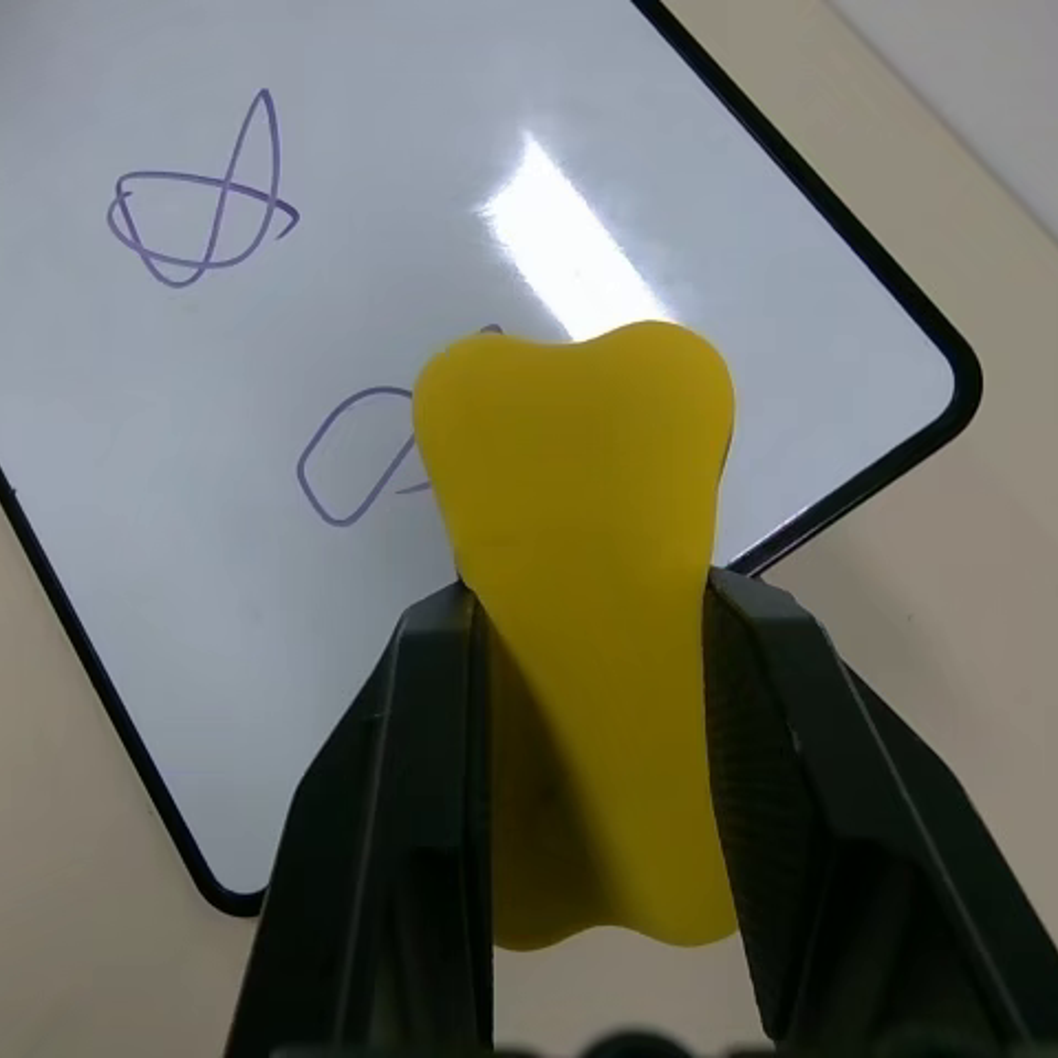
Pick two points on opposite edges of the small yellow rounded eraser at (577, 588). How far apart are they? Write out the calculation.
Physical size: about 6.4 cm
Endpoints: (571, 342), (586, 926)
Apparent size = sqrt((586 - 571)^2 + (926 - 342)^2) = 584 px
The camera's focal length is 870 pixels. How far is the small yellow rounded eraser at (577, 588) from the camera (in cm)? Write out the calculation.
Distance from the camera = focal length * physical size / apparent size = 870 * 6.4 / 584 = 9.5 cm
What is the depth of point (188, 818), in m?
0.201
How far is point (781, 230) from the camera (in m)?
0.183
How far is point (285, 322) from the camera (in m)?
0.205
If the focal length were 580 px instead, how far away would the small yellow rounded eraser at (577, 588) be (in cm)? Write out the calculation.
Distance from the camera = focal length * physical size / apparent size = 580 * 6.4 / 584 = 6.4 cm
